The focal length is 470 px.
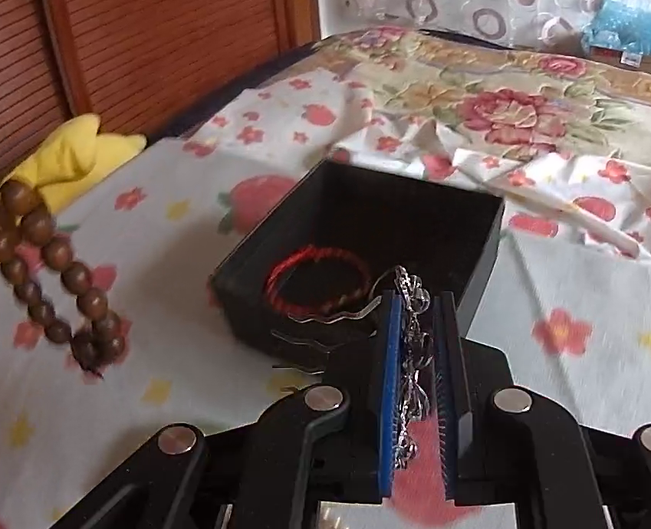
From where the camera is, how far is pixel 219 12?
107.8 cm

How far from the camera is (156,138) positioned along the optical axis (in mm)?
989

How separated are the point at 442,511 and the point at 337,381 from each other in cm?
14.9

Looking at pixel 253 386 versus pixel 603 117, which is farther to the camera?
pixel 603 117

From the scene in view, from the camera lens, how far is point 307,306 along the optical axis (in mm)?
295

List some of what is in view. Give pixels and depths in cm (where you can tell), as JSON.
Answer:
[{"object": "red braided bracelet", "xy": [317, 280]}, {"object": "strawberry-print sheet", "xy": [650, 326], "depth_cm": 24.0}, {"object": "silver flower necklace", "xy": [412, 364]}, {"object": "open black box", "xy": [420, 211], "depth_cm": 29.5}]

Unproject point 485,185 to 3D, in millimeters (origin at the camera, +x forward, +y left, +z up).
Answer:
(787, -280, 137)

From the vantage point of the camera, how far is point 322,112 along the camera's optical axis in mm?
1012

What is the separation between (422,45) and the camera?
50.48 inches

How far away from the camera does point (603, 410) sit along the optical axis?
212mm

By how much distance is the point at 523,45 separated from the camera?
178.3 centimetres

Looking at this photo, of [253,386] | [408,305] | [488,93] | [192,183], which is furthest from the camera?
[488,93]

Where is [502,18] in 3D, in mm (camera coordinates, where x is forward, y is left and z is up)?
(1747, -748, 1068)

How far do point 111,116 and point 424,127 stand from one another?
69.2 centimetres

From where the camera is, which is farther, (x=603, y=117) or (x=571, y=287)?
(x=603, y=117)

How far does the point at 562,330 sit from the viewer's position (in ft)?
0.839

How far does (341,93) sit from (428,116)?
217 mm

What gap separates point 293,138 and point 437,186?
2.293 feet
